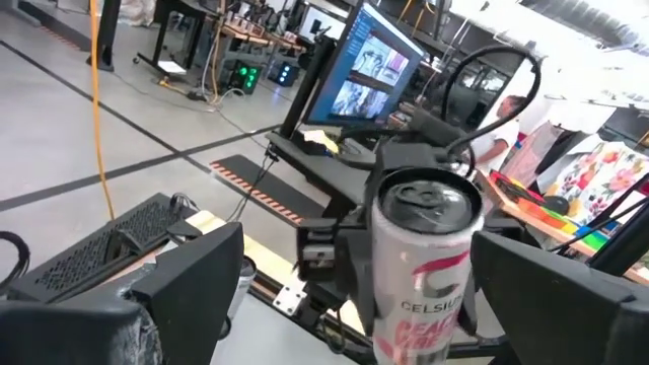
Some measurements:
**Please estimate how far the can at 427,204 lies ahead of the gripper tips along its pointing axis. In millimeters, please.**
71

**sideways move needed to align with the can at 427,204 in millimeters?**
right: 45

